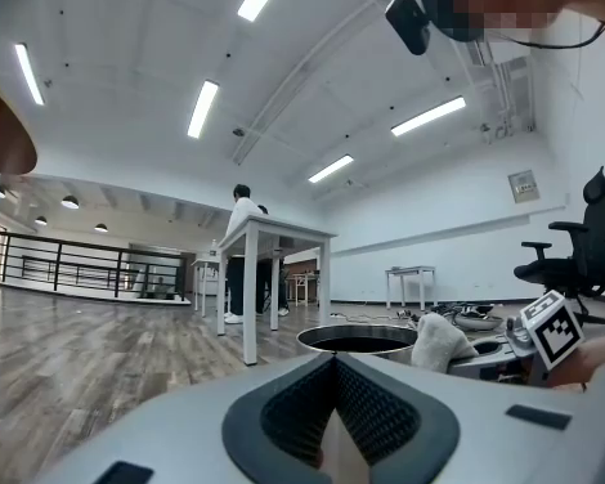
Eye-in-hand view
**quick check: the spot at (x=482, y=332) or the spot at (x=438, y=112) closer to cam? Reply in plain English.**
Looking at the spot at (x=482, y=332) and the spot at (x=438, y=112), the camera sits closer to the spot at (x=482, y=332).

**Depth estimate for the spot at (x=438, y=94), please. Reply in plain English.**
The distance between the lens and the spot at (x=438, y=94) is 7.7 feet.

**Could you work out the distance between the spot at (x=497, y=207) and the spot at (x=361, y=83)? Reply in plain English.**
The distance of the spot at (x=497, y=207) from the spot at (x=361, y=83) is about 10.2 feet.

